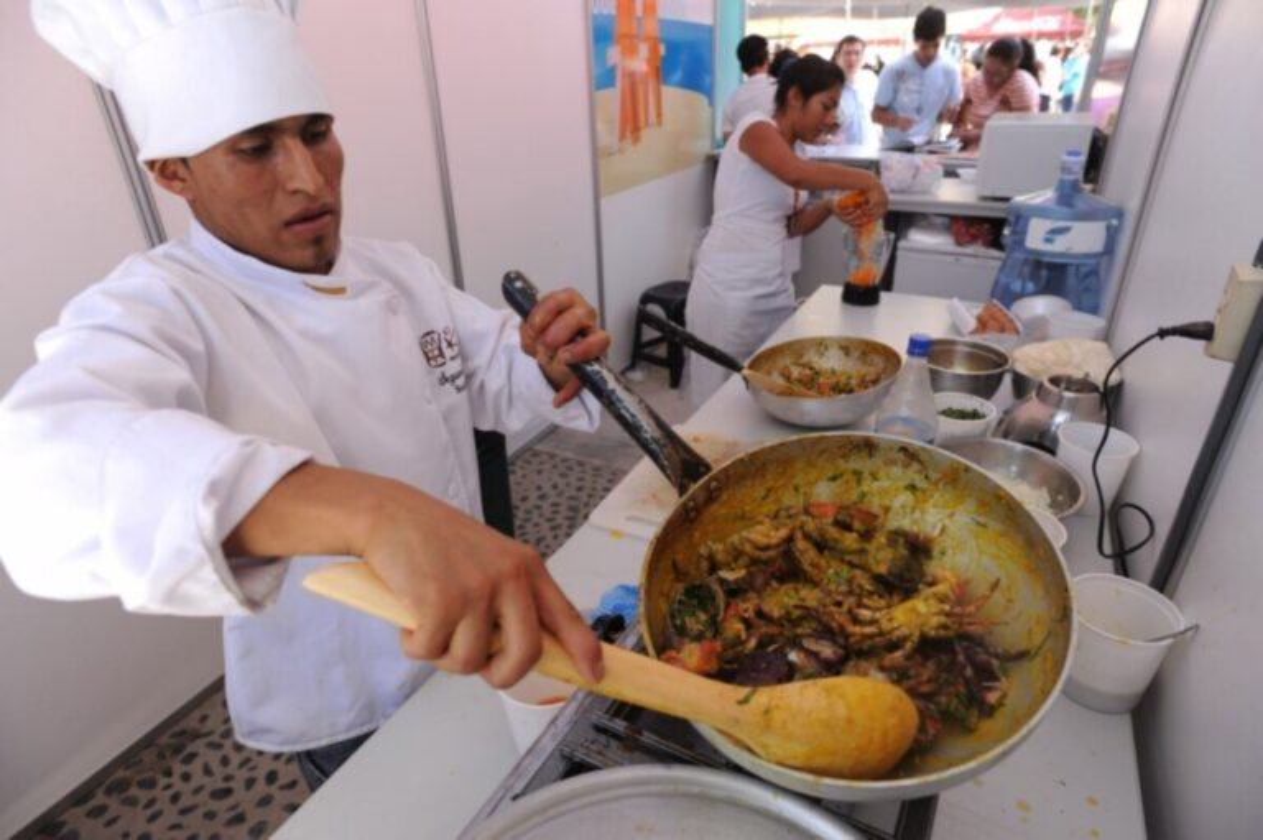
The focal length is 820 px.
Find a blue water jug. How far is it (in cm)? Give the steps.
Pixel: (1059, 242)
Endpoints: (1008, 304), (1082, 155)
Span in the image = √((1082 - 1008)² + (304 - 155)²) = 166 px
Physical span ≈ 41.5 cm
Depth = focal length · physical span / span in the image = 820 · 41.5 / 166 = 205.0 cm
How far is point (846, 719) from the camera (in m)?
0.67
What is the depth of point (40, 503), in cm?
63.8
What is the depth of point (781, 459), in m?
1.02
